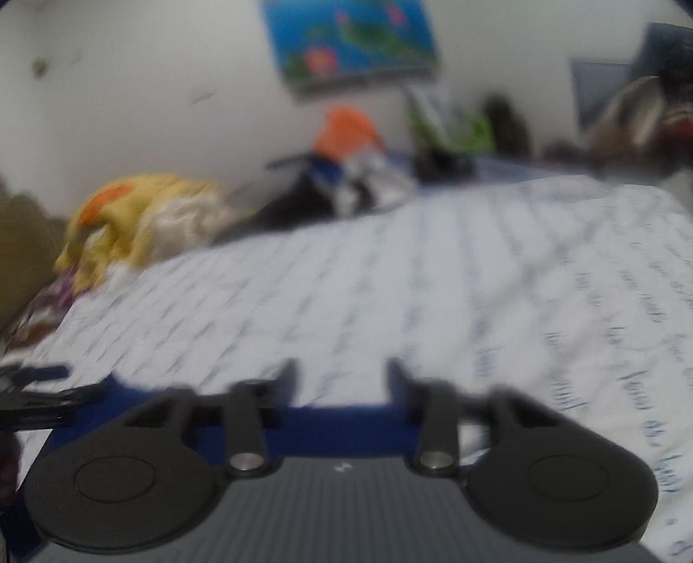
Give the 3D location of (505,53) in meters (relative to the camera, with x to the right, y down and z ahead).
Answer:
(1.267, -1.850, 1.775)

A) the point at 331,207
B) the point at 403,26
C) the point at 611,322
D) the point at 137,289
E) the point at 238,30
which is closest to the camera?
the point at 611,322

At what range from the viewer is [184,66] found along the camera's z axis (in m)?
1.559

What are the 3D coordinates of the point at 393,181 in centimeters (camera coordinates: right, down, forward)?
(11.4, -25.0, 70.7)

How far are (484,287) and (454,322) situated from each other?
0.065 m

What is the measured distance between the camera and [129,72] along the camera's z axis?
143.9 centimetres

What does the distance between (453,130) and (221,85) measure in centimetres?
160.9

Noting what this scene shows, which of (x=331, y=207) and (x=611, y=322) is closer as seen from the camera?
(x=611, y=322)

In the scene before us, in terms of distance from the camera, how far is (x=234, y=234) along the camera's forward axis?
72.4 cm

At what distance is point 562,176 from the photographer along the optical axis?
1.683ft

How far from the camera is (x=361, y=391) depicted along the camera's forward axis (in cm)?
25.1

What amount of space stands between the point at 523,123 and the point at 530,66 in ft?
1.624

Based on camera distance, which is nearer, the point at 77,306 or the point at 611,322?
the point at 611,322

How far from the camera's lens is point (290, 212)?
71.5cm

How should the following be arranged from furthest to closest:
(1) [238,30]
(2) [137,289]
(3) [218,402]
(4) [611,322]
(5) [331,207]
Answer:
(1) [238,30] → (5) [331,207] → (2) [137,289] → (4) [611,322] → (3) [218,402]

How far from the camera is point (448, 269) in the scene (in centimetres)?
37.4

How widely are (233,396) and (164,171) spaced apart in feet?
7.396

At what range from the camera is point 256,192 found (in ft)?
3.044

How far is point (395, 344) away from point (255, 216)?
0.567 meters

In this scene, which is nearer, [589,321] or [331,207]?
[589,321]

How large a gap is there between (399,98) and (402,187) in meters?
1.781

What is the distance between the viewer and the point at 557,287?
0.925 ft

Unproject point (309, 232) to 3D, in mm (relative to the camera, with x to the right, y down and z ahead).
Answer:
(-66, -110, 608)
